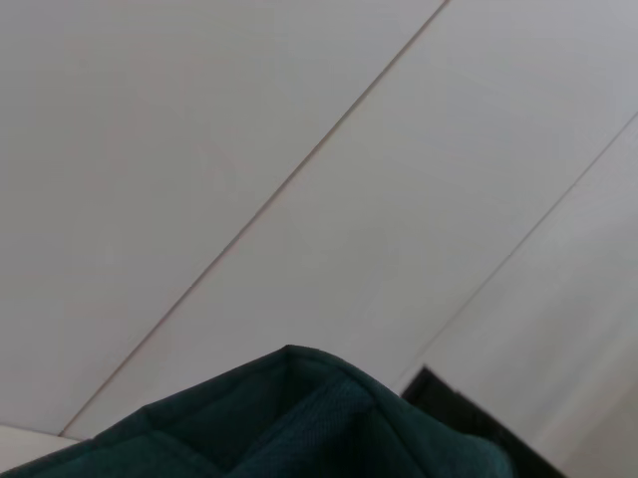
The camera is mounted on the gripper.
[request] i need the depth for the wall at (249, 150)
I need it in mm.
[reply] Looking through the camera, the wall at (249, 150) is about 424 mm away.
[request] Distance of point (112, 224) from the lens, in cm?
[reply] Point (112, 224) is at a depth of 39.3 cm.
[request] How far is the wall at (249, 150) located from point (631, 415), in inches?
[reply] From the wall at (249, 150) to point (631, 415) it is 61.5 in.
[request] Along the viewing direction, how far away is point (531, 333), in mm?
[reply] Seen from the camera, point (531, 333) lies at a depth of 924 mm.
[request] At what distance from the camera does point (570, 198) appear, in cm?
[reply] The estimated depth of point (570, 198) from the camera is 75.0 cm.
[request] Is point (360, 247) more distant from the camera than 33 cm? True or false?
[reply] true
